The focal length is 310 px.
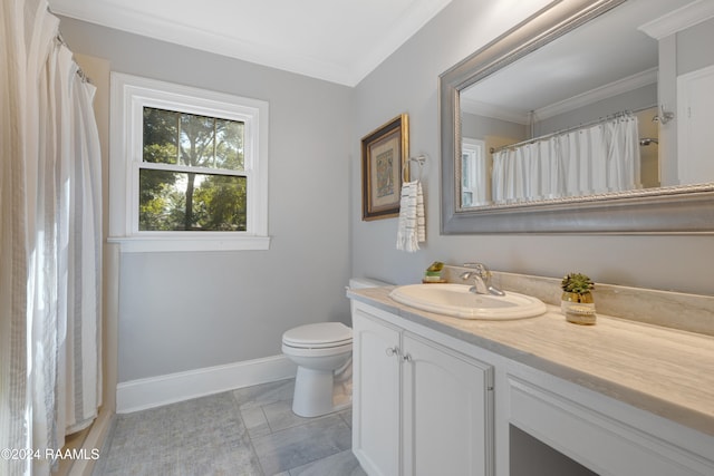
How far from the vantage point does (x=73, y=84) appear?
149 centimetres

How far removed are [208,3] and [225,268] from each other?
1.63 m

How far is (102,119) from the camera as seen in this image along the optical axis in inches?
72.0

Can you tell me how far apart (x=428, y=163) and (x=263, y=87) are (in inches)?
55.4

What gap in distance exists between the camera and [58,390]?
52.1 inches

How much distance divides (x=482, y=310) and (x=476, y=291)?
0.36 metres

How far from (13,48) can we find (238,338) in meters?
1.83

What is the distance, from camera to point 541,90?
122 centimetres

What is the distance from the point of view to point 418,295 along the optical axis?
4.27ft

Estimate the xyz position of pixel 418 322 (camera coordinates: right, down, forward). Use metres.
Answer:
(0.20, 0.27, 0.99)

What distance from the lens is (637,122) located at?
95 cm

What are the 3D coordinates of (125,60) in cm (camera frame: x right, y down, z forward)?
(-144, -110, 191)

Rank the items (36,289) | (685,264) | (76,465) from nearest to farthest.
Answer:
1. (685,264)
2. (36,289)
3. (76,465)

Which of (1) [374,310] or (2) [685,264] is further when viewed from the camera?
(1) [374,310]

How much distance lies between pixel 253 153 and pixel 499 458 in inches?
87.4

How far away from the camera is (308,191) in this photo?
2432 millimetres

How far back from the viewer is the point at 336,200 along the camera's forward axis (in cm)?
254

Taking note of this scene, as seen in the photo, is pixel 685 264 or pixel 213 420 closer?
pixel 685 264

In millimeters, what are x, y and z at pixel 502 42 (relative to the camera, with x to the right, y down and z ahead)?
(633, -849, 1334)

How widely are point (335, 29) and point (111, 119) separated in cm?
152

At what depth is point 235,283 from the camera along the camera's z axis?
220 centimetres

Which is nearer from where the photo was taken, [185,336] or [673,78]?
[673,78]

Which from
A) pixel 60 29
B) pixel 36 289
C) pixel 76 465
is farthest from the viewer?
pixel 60 29
